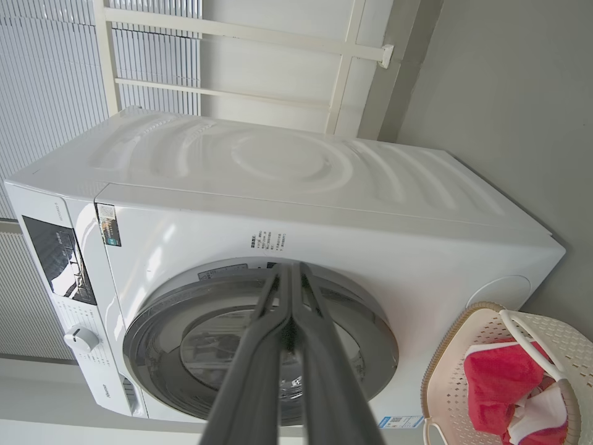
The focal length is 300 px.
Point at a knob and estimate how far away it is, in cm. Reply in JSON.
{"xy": [82, 340], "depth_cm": 50.9}
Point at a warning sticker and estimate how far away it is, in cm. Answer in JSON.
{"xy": [406, 421], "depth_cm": 71.2}
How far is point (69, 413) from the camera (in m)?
1.724
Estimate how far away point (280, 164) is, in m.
0.542
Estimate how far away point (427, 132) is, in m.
0.900
